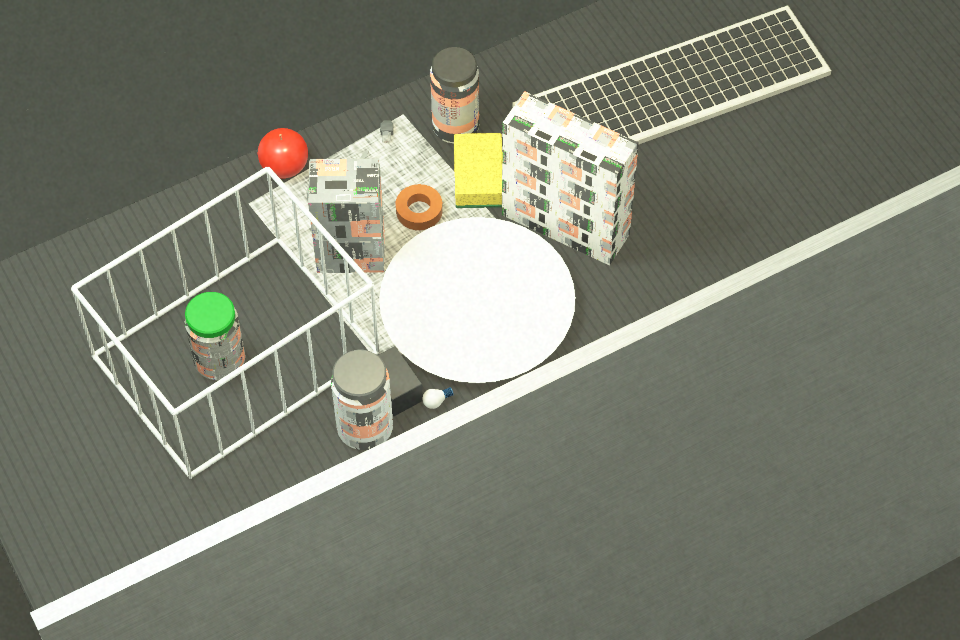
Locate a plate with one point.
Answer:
[477,300]

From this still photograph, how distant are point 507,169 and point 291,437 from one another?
1.478ft

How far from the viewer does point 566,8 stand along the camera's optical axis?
12.726 feet

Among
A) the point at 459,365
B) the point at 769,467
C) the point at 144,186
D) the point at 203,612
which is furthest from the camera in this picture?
the point at 144,186

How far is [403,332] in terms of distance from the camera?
2.797 m

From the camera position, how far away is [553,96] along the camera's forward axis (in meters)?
2.997

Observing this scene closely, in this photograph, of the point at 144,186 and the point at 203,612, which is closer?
the point at 203,612

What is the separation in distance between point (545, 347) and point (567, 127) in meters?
0.286

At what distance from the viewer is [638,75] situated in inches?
118.84

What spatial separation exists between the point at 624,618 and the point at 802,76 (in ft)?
2.674

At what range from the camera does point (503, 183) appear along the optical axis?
2.847 meters

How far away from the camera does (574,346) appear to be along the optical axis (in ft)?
9.195

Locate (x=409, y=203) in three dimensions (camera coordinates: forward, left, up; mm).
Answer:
(2916, 96, 158)

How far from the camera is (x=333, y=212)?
9.000 ft

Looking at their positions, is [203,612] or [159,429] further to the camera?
[159,429]

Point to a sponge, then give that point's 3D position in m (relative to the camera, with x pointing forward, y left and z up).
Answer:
(478, 170), at (2.907, 0.002, 0.202)

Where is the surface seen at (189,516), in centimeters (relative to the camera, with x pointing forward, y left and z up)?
(267.6, 36.2, -24.5)

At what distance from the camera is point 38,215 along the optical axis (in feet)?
11.963

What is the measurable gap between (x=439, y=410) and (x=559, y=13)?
4.326 ft
